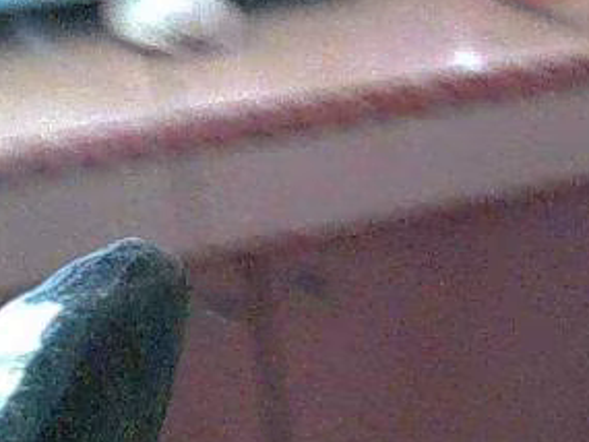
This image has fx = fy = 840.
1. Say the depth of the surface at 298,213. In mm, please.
410 millimetres
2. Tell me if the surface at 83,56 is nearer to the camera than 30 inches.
yep
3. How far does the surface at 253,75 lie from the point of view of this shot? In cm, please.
41.7 centimetres
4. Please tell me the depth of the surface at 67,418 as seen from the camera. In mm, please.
71 millimetres
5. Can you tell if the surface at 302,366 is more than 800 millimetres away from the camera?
nope
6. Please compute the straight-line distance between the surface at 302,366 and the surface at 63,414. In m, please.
0.491 metres
